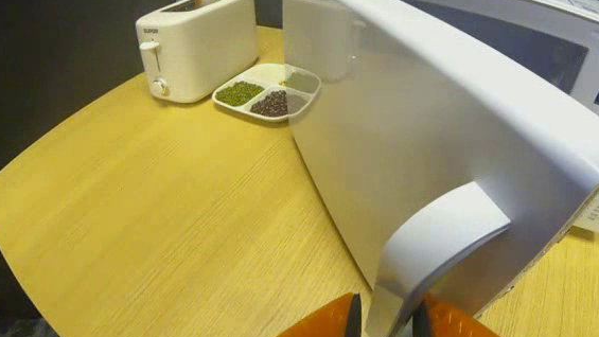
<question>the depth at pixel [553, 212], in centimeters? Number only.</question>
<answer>7.9</answer>
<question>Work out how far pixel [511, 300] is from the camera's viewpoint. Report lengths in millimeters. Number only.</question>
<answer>253</answer>
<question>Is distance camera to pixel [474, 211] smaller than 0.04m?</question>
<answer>No.</answer>
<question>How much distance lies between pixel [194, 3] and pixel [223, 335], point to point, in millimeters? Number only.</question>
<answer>549</answer>
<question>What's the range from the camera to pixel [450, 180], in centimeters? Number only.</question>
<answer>12.7</answer>
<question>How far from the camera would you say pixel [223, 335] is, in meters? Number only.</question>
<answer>0.258</answer>
